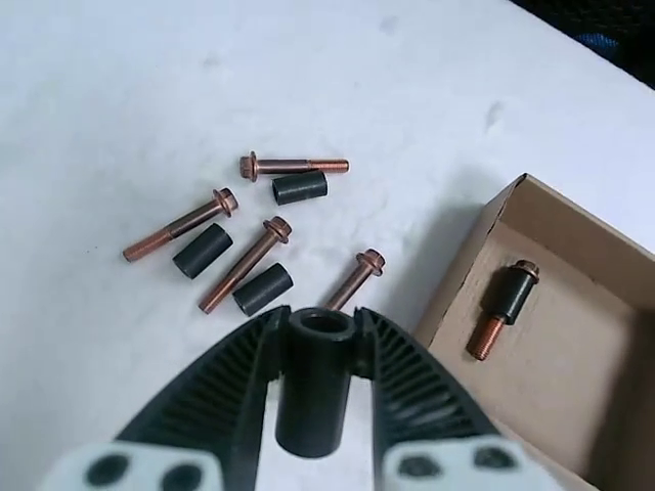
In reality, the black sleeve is 1.8 centimetres wide.
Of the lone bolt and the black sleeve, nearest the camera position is the black sleeve.
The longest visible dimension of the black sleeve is 4.1 centimetres.
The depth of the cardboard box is 27.2 centimetres.
